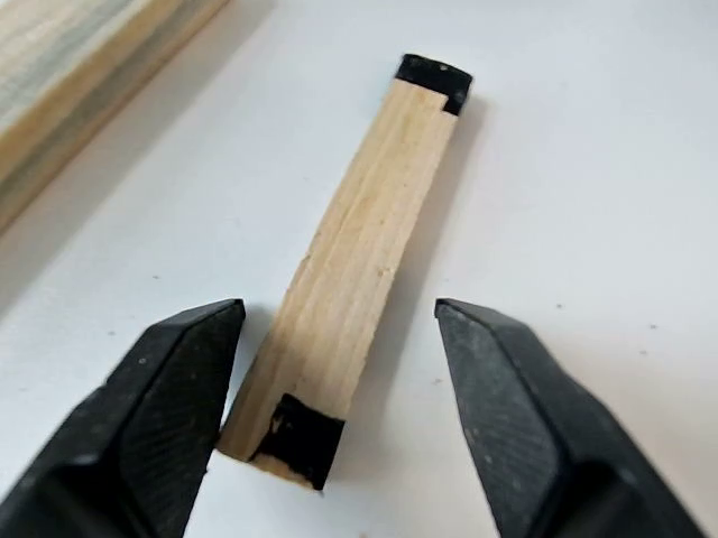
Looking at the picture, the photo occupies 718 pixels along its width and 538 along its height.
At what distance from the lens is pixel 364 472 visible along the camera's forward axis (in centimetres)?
9.1

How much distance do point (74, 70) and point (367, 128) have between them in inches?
4.04

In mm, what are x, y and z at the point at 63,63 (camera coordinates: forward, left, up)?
(115, 98, 78)

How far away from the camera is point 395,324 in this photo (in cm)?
10.7

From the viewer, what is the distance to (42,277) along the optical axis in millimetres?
105

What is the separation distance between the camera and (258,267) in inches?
4.35

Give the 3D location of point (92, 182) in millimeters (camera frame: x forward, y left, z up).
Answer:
(117, 87, 37)

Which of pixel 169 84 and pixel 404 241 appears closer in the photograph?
pixel 404 241

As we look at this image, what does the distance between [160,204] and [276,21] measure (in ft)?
0.32

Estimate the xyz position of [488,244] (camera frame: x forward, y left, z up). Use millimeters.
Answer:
(119, -49, 15)

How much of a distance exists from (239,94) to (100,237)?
74 millimetres

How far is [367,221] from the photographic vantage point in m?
0.11

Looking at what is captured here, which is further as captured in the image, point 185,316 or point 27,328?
point 27,328

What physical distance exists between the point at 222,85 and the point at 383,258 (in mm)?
97

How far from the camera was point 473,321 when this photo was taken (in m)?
0.08

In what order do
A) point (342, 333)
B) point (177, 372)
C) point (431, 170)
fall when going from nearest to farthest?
point (177, 372) → point (342, 333) → point (431, 170)

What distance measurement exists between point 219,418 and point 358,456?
0.04 meters

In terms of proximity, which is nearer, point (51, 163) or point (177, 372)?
point (177, 372)

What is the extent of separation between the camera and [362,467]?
91mm

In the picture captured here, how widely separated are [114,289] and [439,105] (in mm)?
125

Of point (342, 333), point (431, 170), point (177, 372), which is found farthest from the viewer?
point (431, 170)

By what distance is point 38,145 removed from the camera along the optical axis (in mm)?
111

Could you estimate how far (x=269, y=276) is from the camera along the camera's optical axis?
110 millimetres
